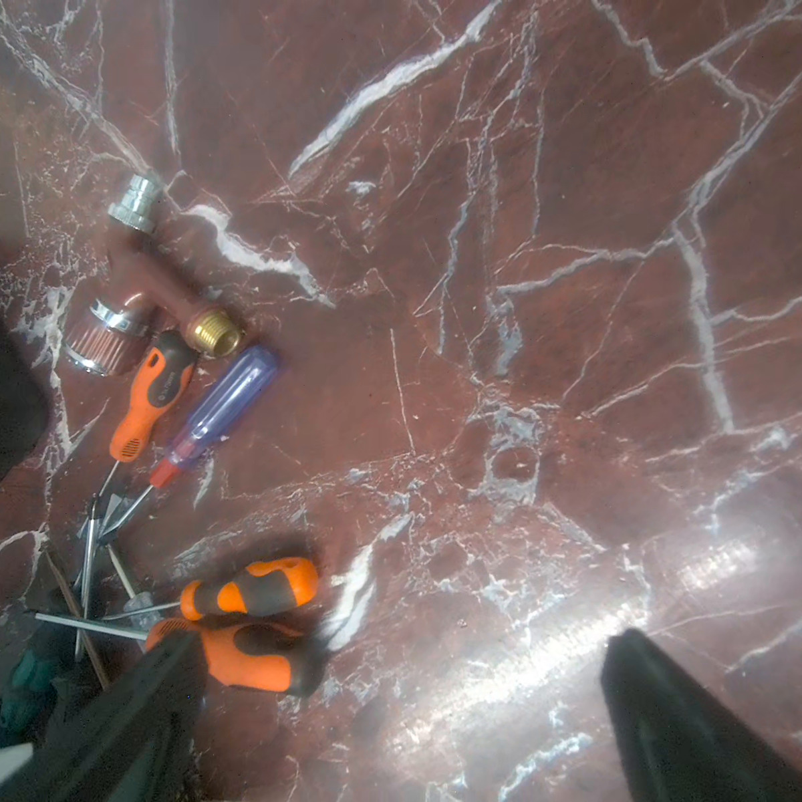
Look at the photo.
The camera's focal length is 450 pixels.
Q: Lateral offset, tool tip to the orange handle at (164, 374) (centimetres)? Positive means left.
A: 13.4
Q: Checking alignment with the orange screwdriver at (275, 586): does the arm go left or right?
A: left
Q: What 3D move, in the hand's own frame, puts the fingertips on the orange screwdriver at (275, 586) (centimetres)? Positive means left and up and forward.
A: [6.5, -9.6, 10.2]
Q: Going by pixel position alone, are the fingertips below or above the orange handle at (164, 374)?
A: Below.
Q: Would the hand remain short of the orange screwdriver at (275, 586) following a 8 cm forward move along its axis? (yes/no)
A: Yes.
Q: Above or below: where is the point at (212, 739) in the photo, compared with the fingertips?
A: Below.
